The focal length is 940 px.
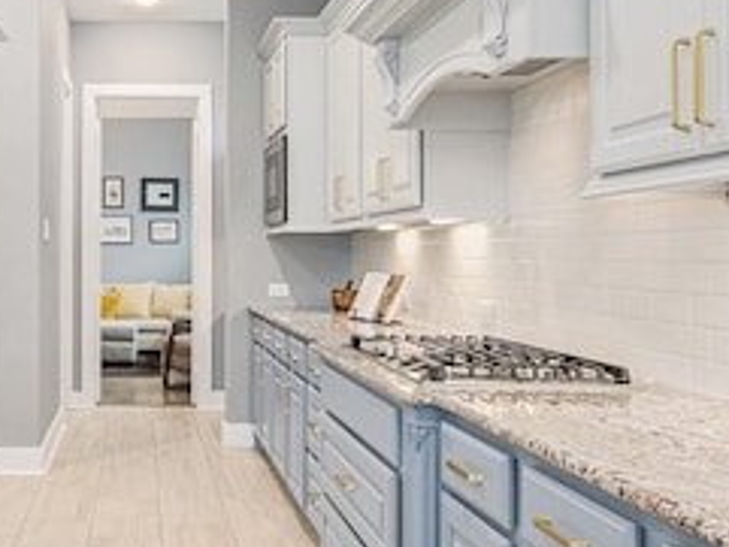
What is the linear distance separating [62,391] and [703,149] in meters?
5.31

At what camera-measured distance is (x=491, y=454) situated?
71.3 inches

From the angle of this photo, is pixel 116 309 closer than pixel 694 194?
No

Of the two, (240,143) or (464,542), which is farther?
(240,143)

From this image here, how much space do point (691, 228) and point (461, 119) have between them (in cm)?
115

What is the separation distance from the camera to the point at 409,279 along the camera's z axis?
14.3ft

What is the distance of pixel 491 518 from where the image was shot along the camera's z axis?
5.96ft

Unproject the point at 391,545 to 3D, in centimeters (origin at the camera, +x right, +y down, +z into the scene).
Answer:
(6, 66, 232)

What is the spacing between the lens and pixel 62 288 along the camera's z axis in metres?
6.36

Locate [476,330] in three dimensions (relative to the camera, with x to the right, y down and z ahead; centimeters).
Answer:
(41, 22, 360)

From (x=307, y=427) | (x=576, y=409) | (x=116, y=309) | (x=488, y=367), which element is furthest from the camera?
(x=116, y=309)

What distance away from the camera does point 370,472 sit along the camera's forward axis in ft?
8.30

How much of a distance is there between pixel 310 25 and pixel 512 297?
7.76 ft

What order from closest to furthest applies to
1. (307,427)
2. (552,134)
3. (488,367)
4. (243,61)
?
(488,367)
(552,134)
(307,427)
(243,61)

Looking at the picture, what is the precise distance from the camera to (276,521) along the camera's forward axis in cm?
422

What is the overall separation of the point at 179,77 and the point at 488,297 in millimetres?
4237

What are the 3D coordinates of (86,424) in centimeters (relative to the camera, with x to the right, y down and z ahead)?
(-194, 105, 636)

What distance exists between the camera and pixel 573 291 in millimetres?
2854

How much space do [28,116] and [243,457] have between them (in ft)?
7.46

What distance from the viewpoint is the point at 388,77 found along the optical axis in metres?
3.23

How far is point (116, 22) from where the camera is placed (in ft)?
22.6

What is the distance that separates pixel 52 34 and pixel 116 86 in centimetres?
145

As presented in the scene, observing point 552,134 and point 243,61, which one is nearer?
point 552,134
